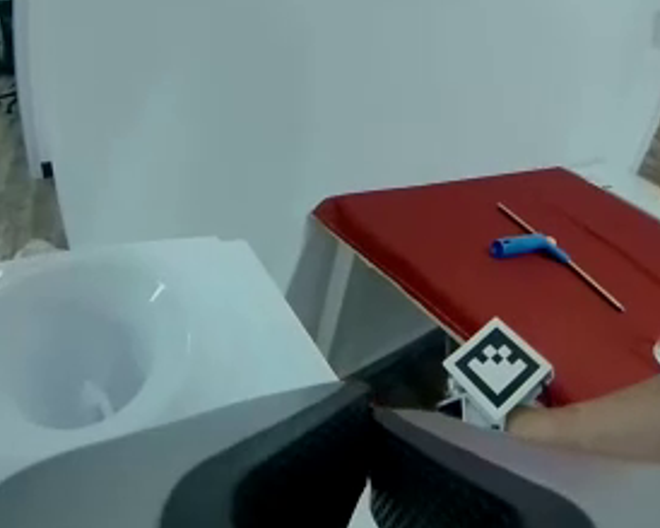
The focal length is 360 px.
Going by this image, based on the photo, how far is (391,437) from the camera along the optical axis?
9.5 centimetres

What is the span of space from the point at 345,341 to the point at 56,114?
73.6cm

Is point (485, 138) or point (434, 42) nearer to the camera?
point (434, 42)

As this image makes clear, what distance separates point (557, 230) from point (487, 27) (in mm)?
458

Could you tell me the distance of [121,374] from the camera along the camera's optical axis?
7.78 inches

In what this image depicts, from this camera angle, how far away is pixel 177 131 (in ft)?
1.357

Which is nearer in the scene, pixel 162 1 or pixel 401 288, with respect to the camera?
pixel 162 1

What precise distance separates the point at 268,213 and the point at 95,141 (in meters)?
0.274

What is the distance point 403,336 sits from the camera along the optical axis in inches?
45.23

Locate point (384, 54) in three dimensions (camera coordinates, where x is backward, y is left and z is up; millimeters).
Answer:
(-513, -82, 330)

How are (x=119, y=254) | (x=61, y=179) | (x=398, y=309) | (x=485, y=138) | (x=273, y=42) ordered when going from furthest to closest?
(x=398, y=309)
(x=485, y=138)
(x=273, y=42)
(x=61, y=179)
(x=119, y=254)

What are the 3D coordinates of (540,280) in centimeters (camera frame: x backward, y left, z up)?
(-54.0, -34.3, -3.3)

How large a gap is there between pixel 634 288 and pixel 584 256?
117 mm

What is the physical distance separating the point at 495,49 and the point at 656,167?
1.750m

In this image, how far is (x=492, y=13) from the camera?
583mm

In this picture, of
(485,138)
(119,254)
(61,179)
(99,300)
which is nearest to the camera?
(99,300)

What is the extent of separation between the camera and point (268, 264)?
0.638m

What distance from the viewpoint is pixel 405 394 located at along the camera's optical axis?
1.166 m

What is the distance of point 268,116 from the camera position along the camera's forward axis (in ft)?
1.552

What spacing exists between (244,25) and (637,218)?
117.5 cm

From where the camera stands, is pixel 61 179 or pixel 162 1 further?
pixel 61 179

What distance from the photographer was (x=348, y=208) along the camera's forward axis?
620 mm

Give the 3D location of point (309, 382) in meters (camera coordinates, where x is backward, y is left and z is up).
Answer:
(-0.232, 0.014, -0.076)
